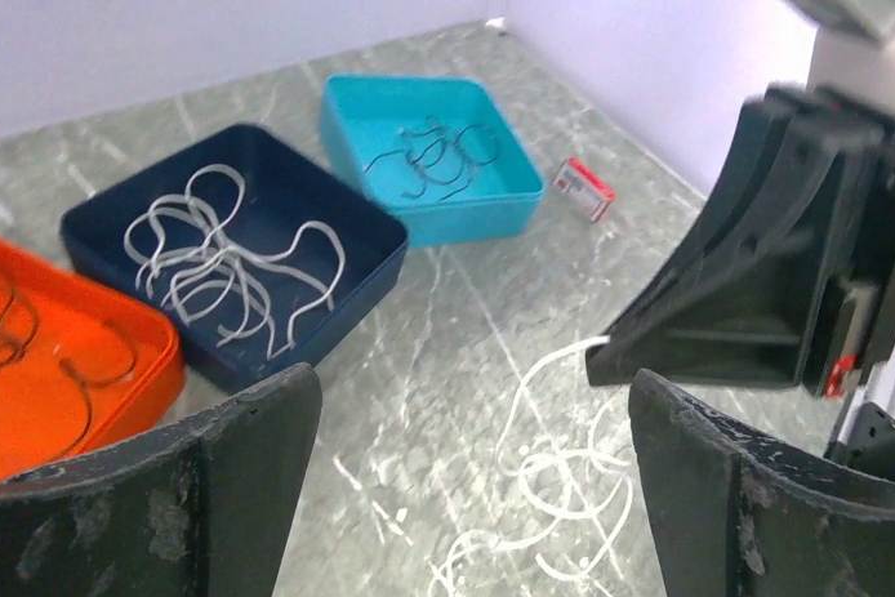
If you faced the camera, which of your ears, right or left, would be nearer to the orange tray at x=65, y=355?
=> right
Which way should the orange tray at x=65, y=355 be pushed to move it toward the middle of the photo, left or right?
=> right
